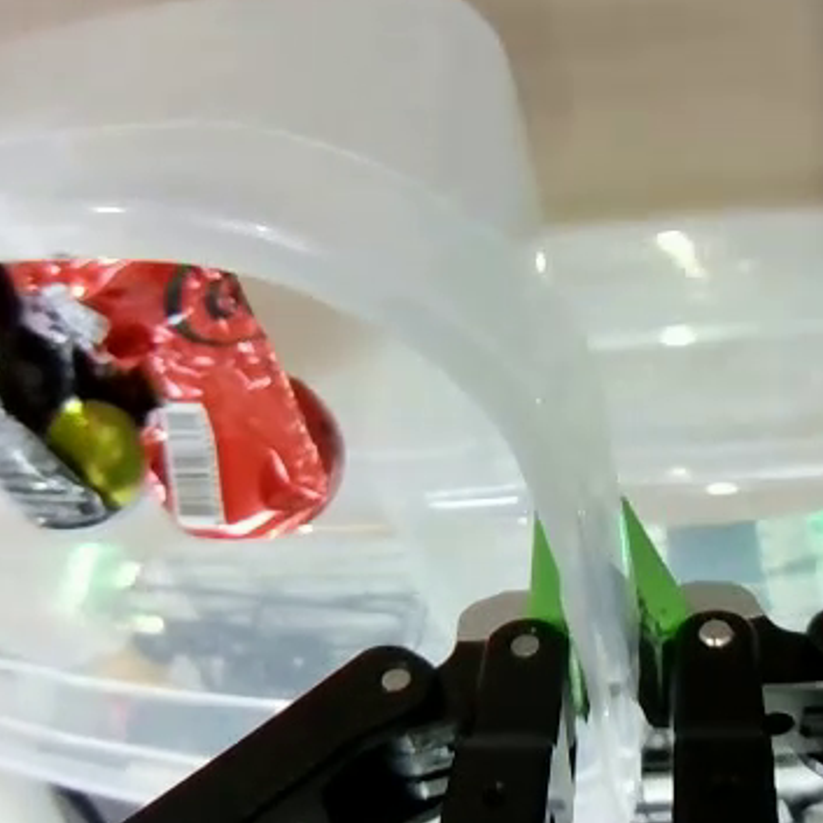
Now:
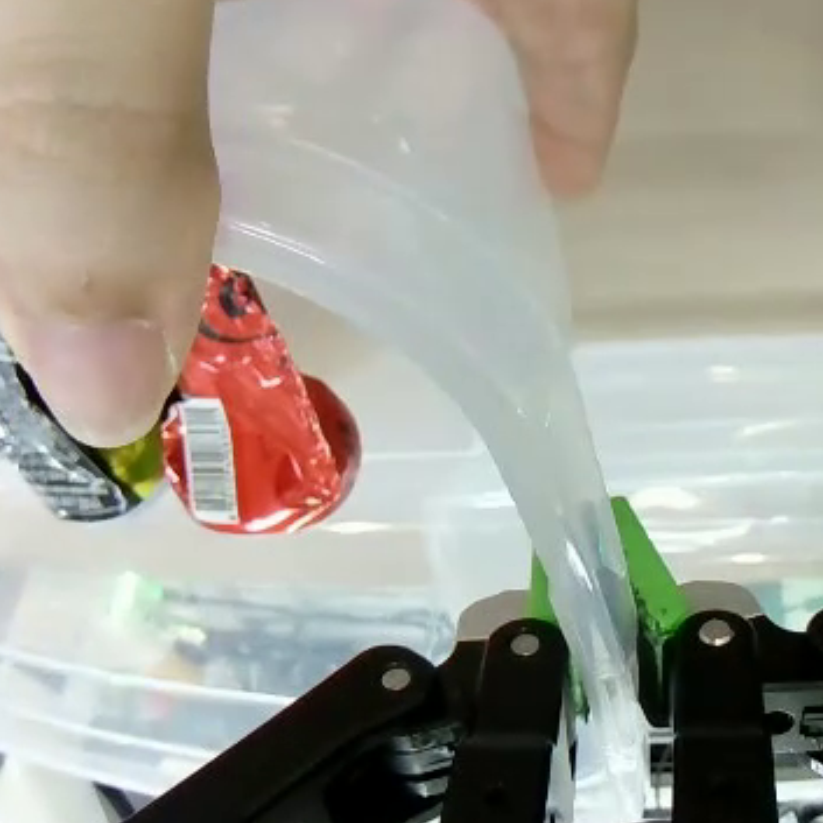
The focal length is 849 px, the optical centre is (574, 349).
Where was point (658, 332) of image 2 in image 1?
[612, 220]
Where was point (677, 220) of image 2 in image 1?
[625, 89]
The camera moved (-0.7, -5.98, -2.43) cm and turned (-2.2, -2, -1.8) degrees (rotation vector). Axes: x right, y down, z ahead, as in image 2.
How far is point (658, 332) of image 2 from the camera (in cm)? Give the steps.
Same point in image 1: (612, 220)
Lens distortion: small
With the camera's turn undone = (612, 220) rotated by (2.2, 2, 1.8) degrees = (647, 188)
Parallax in y = 188 - 332 = -144 px
Pixels from centre = 188 - 349 = -161 px
Depth = (focal length * move down - pixels from centre * move ahead) / parallax = (849 * (-5.98) - (-161) * (-2.43)) / (-144) = (-5077.02 - 391.23) / (-144) = -5468.25 / (-144) = 38.0 cm
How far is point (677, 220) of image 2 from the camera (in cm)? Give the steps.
Same point in image 1: (625, 89)
Lens distortion: too large to triangulate
Depth: about 33.5 cm
